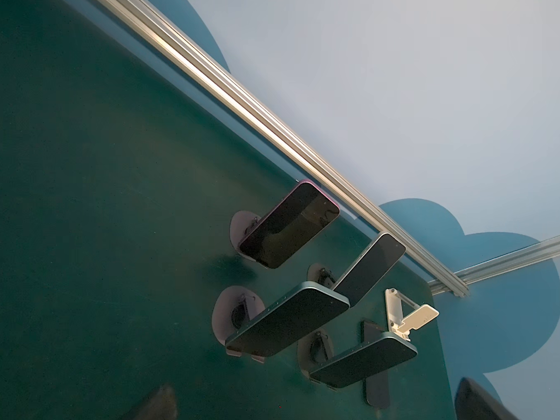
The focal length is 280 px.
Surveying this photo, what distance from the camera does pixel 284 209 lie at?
14.30 inches

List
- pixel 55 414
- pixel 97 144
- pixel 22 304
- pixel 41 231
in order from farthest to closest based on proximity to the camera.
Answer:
pixel 97 144
pixel 41 231
pixel 22 304
pixel 55 414

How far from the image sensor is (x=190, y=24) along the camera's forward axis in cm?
44.0

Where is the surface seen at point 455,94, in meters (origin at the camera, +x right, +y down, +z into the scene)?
(0.292, -0.178, 0.441)

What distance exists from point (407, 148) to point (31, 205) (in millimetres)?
547

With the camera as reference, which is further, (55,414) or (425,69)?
(425,69)

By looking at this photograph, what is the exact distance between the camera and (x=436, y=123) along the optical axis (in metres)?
0.480

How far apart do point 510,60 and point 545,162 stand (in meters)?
0.240

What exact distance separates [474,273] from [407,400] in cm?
43.1

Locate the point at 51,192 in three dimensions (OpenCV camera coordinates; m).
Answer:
(-0.232, -0.015, 0.323)

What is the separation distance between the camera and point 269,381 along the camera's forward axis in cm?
36.7

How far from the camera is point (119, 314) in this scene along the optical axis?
0.306 meters

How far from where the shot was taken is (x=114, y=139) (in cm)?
39.2

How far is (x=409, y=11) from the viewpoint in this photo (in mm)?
378

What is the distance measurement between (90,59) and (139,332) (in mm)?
344

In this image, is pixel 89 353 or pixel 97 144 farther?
pixel 97 144

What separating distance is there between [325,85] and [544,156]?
1.472 ft

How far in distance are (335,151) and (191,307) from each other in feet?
1.217

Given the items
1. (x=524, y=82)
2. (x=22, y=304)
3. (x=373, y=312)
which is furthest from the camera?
(x=373, y=312)

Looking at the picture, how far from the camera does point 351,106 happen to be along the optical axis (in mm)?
485

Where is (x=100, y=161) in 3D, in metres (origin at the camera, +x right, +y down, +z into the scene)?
(-0.210, -0.052, 0.369)

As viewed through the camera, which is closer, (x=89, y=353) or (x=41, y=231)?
(x=89, y=353)

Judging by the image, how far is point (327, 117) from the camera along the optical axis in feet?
1.663
